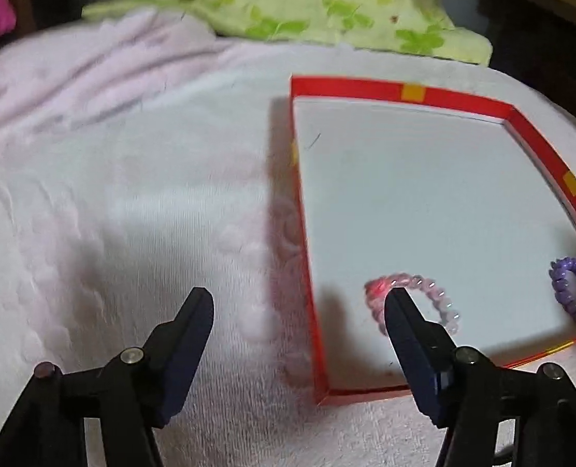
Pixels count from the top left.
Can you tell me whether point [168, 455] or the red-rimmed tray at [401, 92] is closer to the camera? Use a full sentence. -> In this photo, of point [168, 455] and the red-rimmed tray at [401, 92], the one closer to the camera is point [168, 455].
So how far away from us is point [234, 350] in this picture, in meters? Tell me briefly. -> The depth of point [234, 350] is 0.150 meters.
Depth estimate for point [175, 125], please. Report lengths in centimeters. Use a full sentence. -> Relative to the camera, point [175, 125] sits at a depth of 27.6 centimeters.
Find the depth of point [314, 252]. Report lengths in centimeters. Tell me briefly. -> Measured from the camera, point [314, 252] is 17.9 centimeters away.
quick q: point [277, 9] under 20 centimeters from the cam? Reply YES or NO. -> NO
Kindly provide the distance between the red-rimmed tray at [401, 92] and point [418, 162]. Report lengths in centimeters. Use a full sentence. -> The red-rimmed tray at [401, 92] and point [418, 162] sit about 9.4 centimeters from each other.
